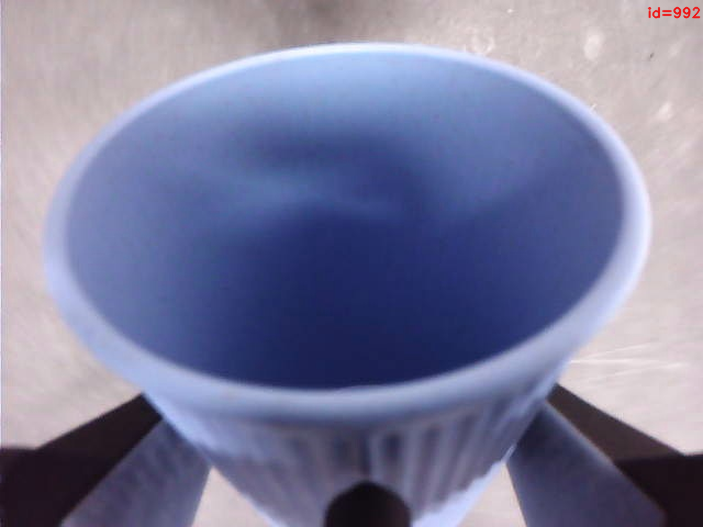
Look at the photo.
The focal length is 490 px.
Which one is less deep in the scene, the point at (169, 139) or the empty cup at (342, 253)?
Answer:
The point at (169, 139).
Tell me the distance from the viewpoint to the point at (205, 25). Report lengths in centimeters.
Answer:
About 18.0 centimetres.
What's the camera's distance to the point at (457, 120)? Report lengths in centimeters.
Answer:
About 11.0 centimetres.
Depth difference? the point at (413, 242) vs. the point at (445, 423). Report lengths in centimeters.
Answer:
About 7.2 centimetres.
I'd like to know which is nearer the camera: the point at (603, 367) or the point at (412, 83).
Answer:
The point at (412, 83).
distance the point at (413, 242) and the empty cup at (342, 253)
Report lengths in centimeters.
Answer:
About 2.0 centimetres.
